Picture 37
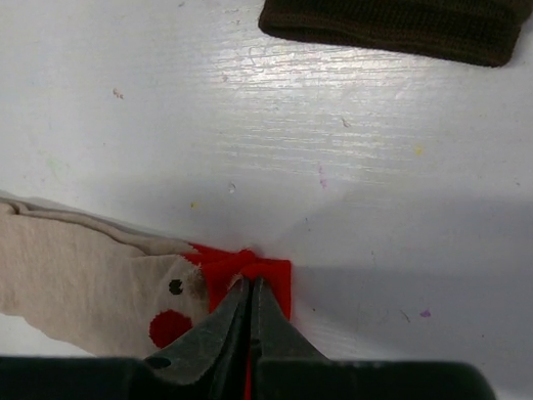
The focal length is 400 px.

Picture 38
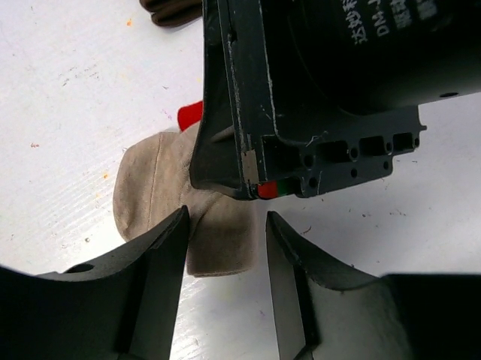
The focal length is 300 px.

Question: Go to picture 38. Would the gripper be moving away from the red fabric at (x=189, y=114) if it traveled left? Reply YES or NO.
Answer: NO

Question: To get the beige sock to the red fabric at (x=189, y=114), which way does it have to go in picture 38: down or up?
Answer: Up

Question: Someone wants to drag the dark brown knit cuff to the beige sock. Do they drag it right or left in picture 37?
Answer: Left

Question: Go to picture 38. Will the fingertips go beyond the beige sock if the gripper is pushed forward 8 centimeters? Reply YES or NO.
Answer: YES

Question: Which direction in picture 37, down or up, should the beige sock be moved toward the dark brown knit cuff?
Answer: Up

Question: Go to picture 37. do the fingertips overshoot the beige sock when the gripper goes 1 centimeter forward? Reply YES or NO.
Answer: NO

